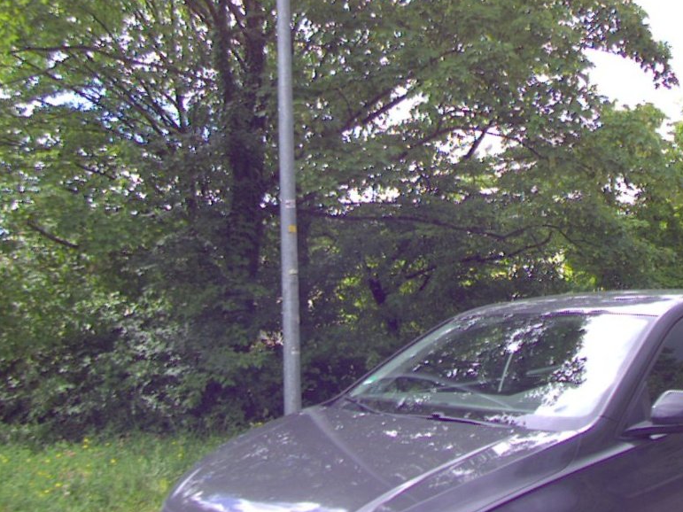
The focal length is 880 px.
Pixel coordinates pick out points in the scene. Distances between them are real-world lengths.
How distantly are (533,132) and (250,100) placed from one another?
4.78 meters

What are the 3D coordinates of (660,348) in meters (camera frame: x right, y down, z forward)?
(1.22, 0.34, 3.33)

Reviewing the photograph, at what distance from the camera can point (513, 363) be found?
4.78m

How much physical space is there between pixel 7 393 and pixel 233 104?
4.04 metres

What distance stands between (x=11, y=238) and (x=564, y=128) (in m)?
6.37

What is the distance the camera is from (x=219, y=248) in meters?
10.8

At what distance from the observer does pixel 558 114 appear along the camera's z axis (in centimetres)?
847

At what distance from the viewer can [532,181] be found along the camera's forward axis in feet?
36.6

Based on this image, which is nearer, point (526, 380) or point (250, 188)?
point (526, 380)

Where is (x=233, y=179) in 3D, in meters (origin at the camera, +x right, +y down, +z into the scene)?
(-1.28, -0.87, 10.51)

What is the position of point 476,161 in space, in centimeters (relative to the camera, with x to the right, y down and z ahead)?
(230, -154, 1488)

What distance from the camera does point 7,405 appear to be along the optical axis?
394 inches

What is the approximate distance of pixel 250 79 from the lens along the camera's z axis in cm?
1204

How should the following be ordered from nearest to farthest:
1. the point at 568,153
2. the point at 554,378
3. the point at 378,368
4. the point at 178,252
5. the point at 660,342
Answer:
the point at 660,342, the point at 378,368, the point at 554,378, the point at 568,153, the point at 178,252

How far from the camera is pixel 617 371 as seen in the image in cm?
532

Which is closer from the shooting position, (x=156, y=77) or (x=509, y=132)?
(x=509, y=132)

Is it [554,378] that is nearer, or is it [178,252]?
[554,378]

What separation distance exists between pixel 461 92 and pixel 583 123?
170cm

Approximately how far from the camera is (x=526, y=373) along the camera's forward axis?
4791 mm

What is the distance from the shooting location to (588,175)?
9727 millimetres

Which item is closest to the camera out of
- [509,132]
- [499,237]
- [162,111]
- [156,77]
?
[509,132]

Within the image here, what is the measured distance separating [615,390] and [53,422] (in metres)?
8.05

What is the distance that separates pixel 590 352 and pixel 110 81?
37.3 ft
